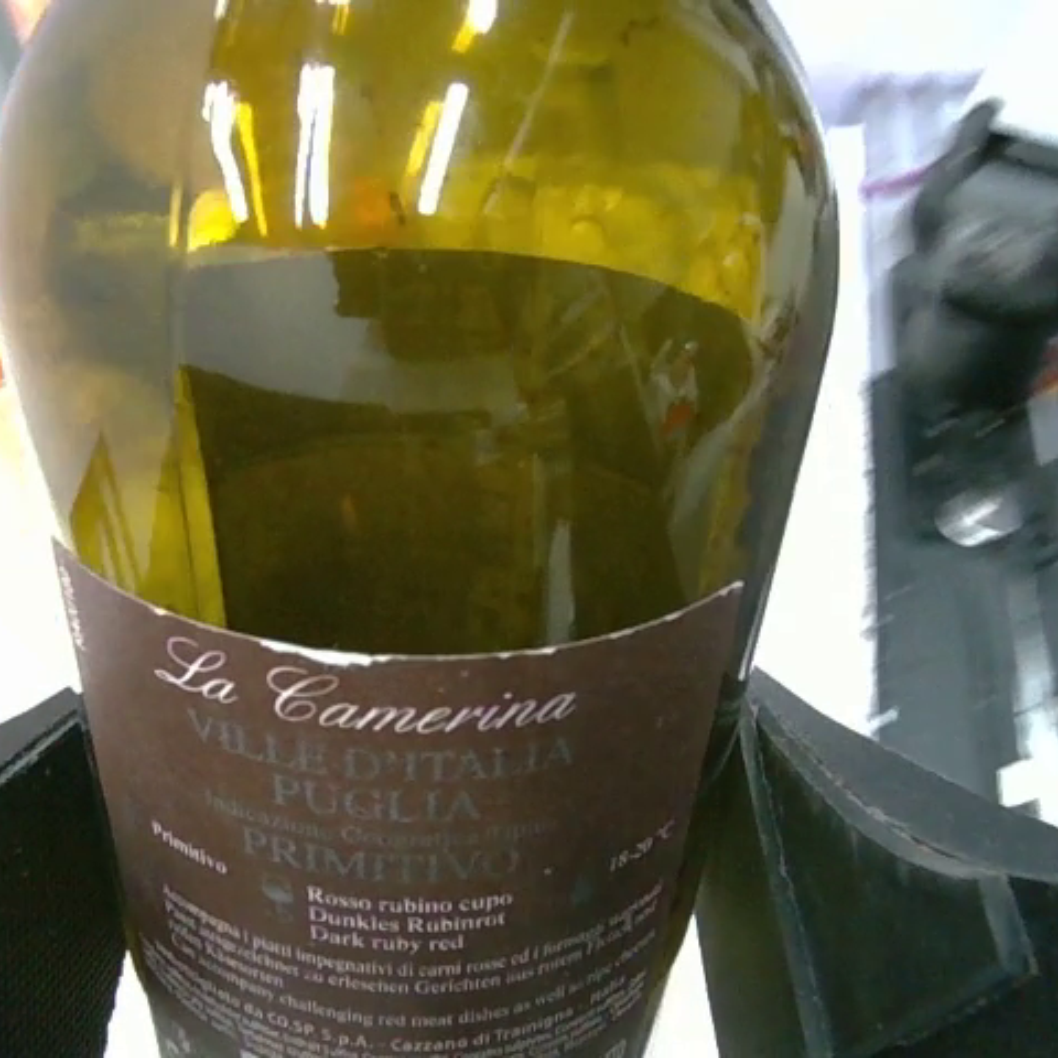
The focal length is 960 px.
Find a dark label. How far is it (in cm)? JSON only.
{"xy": [400, 821], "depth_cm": 7.5}
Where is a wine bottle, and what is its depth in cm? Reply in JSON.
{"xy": [411, 241], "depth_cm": 6.2}
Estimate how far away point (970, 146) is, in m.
0.39
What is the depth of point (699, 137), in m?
0.07
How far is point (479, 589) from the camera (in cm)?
6.9
